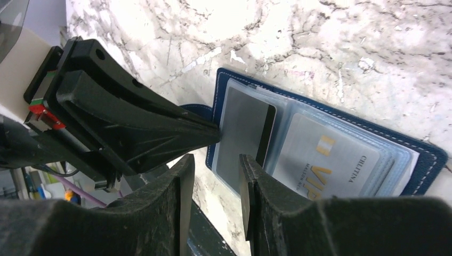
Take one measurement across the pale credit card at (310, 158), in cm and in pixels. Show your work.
True size ≈ 5.3 cm
Edge pixels: (282, 146), (364, 183)
Size in the image = √((364 - 282)² + (183 - 146)²) = 90 px
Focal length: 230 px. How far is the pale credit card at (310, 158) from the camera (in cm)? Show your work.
Depth = focal length · true size / size in the image = 230 · 5.3 / 90 = 13.5 cm
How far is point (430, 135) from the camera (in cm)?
11.4
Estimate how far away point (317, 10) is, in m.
0.141
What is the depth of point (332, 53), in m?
0.139
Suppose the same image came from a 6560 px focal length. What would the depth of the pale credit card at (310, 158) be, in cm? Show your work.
Depth = focal length · true size / size in the image = 6560 · 5.3 / 90 = 386.3 cm
